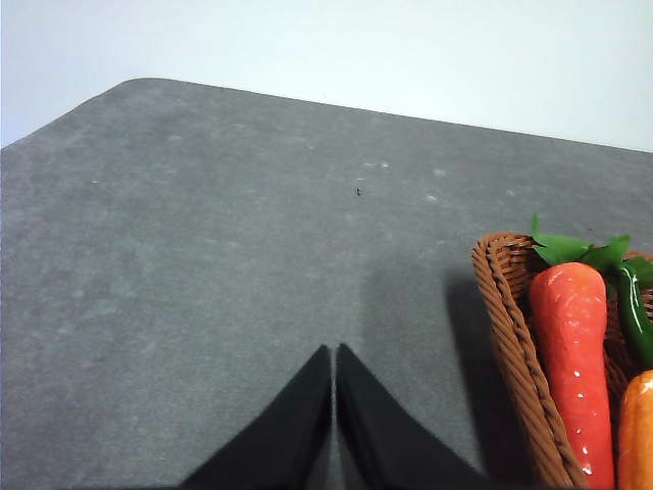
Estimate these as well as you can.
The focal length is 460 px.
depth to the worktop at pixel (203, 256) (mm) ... 353
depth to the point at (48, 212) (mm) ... 370
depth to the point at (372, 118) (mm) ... 702
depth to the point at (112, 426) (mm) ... 230
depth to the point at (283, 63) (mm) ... 685
